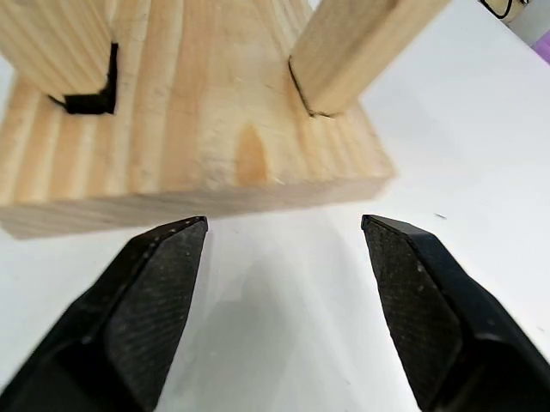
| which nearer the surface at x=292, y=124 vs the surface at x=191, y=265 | The surface at x=191, y=265. |
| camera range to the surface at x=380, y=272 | 88 mm. |
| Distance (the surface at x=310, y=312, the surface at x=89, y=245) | 90 mm. |
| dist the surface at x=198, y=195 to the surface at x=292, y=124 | 58 mm. |
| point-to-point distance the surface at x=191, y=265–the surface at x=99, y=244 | 43 mm. |
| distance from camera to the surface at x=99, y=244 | 102 mm. |
